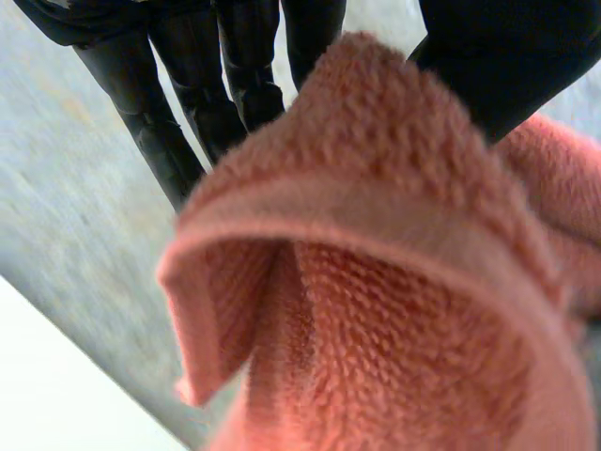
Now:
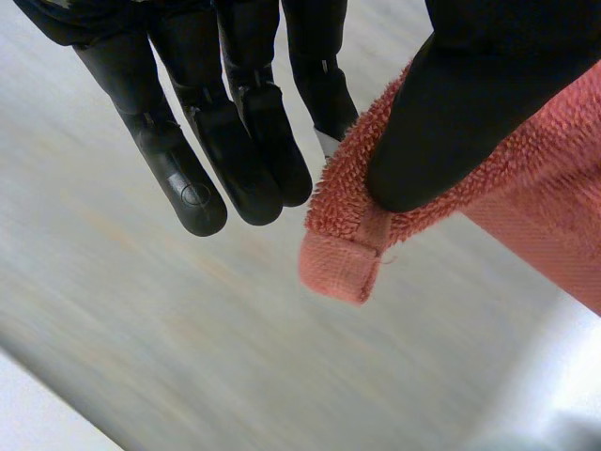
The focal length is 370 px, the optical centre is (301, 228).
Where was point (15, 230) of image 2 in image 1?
out of view
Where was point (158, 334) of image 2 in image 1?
[118, 230]
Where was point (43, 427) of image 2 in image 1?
out of view
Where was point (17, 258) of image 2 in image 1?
out of view
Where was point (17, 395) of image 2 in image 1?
out of view
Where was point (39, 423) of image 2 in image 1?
out of view
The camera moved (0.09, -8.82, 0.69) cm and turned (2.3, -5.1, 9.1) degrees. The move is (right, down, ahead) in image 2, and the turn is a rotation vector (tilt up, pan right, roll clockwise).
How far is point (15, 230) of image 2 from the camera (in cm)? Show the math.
Match in image 1: out of view, so can't triangulate
Depth ≈ 52.1 cm
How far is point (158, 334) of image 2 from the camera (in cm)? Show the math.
Match in image 1: (118, 230)
Lens distortion: small
Without the rotation = (118, 230) rotated by (-2.3, 5.1, -9.1) degrees = (160, 270)
Parallax in y = 270 - 334 = -64 px
Pixels from centre = 270 - 228 = 42 px
Depth = (focal length · move down - pixels from centre · move ahead) / parallax = (370 · (-8.82) - 42 · 0.69) / (-64) = (-3263.4 - 28.98) / (-64) = -3292.38 / (-64) = 51.4 cm
